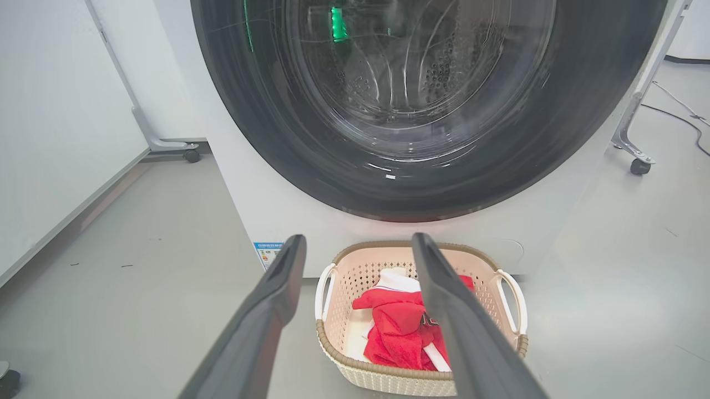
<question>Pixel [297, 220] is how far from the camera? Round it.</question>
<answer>The camera is 19 in from pixel [297, 220].</answer>
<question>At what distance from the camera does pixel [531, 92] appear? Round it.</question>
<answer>Its depth is about 12 in.</answer>
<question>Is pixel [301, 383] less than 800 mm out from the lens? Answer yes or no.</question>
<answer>Yes.</answer>
